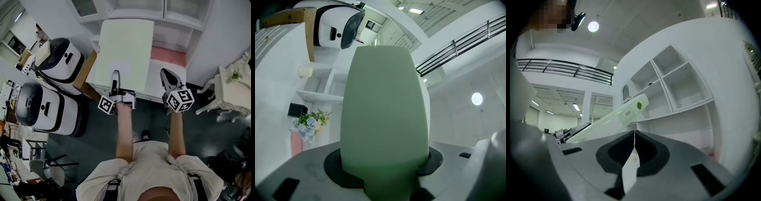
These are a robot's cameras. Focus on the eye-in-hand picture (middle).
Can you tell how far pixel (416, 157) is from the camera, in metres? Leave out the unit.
0.048
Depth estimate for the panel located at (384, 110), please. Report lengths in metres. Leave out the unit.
0.064
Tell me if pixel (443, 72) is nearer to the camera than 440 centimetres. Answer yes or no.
yes
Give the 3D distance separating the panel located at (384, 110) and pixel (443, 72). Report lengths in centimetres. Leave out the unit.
416.5
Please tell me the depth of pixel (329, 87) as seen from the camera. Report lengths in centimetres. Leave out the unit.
51.8
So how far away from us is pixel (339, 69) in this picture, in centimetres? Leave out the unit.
54.1
